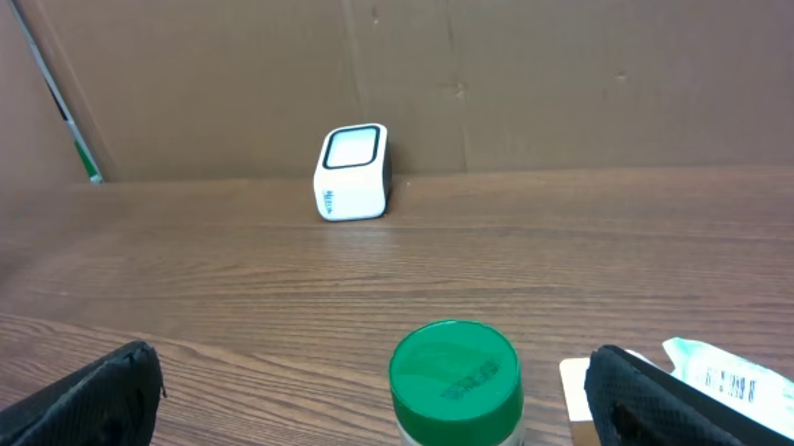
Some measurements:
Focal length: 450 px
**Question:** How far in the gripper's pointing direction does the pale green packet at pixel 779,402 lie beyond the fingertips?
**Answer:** 7.8 cm.

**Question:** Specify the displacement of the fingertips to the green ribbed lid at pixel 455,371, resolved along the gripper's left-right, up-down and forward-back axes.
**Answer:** Right 3.8 cm, down 9.5 cm, forward 9.3 cm.

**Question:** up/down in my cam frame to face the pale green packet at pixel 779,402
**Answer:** Down.

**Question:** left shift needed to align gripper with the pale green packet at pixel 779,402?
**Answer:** No.

